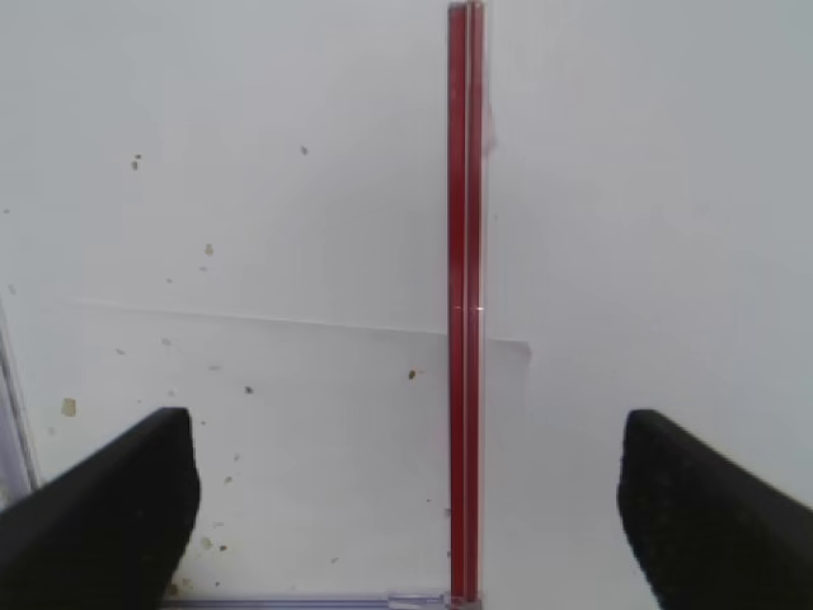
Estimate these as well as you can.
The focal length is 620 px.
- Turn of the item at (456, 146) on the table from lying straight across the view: 88°
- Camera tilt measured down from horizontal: 71°
